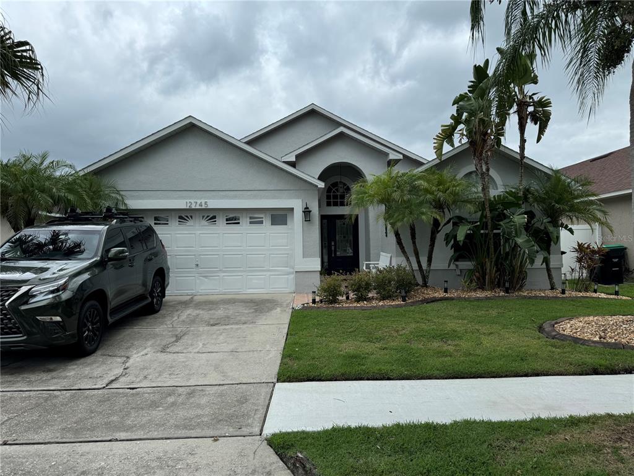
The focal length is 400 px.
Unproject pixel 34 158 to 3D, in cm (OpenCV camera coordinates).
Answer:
(-617, -172, 873)

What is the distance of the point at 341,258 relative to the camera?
620 inches

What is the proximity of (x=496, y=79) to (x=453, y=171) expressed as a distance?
18.7 feet

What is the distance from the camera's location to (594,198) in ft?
38.8

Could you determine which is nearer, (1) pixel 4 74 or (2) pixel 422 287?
(1) pixel 4 74

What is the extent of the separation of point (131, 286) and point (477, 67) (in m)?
10.2

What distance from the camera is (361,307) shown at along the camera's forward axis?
354 inches

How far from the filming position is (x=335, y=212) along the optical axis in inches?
616

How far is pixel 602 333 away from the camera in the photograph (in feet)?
20.9

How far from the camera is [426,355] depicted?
5652 millimetres

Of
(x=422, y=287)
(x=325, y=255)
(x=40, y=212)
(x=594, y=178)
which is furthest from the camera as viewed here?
(x=594, y=178)

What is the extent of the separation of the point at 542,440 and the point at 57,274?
6118mm

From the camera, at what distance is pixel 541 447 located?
324cm

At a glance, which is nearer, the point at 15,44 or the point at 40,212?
the point at 15,44

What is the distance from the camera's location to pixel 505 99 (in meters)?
6.60

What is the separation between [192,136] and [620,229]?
16477 mm

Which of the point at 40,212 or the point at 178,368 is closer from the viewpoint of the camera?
the point at 178,368

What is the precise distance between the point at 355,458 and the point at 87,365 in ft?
14.4

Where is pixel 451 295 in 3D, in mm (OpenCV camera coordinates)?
(3344, 1444, 9984)

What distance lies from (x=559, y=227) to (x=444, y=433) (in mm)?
9637

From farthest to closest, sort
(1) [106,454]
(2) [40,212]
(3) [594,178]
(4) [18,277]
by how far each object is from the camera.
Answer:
(3) [594,178], (2) [40,212], (4) [18,277], (1) [106,454]

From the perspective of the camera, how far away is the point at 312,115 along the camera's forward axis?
1728 centimetres

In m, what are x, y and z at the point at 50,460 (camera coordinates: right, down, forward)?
(-2.24, 1.87, 3.36)
